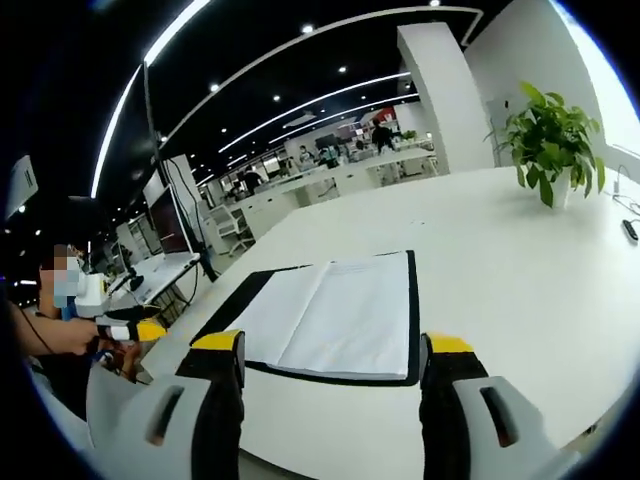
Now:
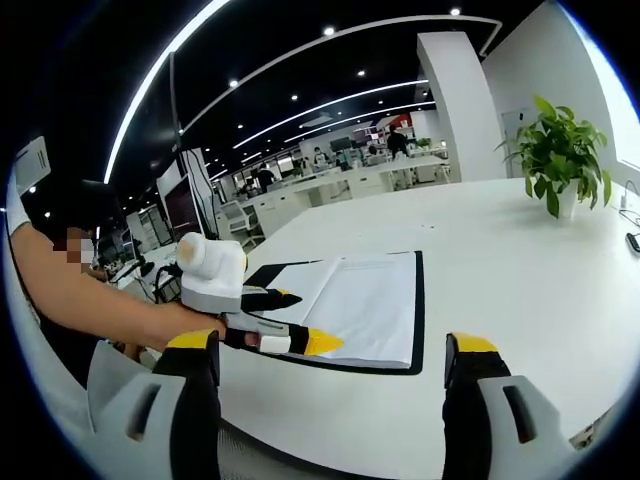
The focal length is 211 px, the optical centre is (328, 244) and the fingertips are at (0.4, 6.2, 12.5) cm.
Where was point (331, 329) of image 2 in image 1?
[323, 340]
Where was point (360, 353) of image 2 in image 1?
[354, 365]
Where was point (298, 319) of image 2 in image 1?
[288, 330]
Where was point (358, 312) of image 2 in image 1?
[351, 320]
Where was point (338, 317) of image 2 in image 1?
[330, 327]
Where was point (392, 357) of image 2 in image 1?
[387, 368]
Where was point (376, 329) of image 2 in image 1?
[370, 338]
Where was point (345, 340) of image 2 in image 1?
[338, 351]
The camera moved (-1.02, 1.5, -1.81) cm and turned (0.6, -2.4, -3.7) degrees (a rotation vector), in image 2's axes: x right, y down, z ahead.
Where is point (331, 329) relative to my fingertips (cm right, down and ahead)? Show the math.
Same point in image 1: (323, 340)
Lens distortion: too large to triangulate
Depth by eye ≈ 31.6 cm
Right of the camera ≈ 0.5 cm
Down from the camera ≈ 13.5 cm
From the fingertips = (right, down, depth) - fingertips = (0.5, 13.5, 31.6) - (0.4, 6.2, 12.5) = (0.1, 7.3, 19.1) cm
Between the fingers? no
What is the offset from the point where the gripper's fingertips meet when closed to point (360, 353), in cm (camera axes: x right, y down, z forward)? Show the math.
Same point in image 1: (354, 365)
Lens distortion: too large to triangulate
Depth by eye ≈ 25.4 cm
Right of the camera ≈ 4.3 cm
Down from the camera ≈ 14.6 cm
From the fingertips = (right, down, depth) - fingertips = (4.3, 14.6, 25.4) - (0.4, 6.2, 12.5) = (3.9, 8.4, 12.9) cm
Between the fingers? no
